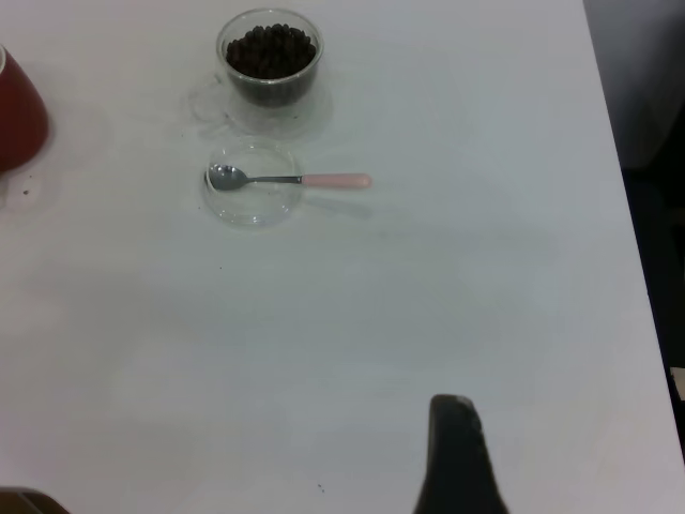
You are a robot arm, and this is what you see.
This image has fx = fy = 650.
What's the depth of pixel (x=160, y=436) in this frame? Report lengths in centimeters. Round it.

46

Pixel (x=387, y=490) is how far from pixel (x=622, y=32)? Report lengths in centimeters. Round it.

83

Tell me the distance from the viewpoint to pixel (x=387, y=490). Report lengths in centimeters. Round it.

44

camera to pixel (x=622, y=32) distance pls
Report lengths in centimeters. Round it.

98

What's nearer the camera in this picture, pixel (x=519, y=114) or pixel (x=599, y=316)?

pixel (x=599, y=316)

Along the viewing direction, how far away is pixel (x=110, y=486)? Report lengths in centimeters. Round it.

44

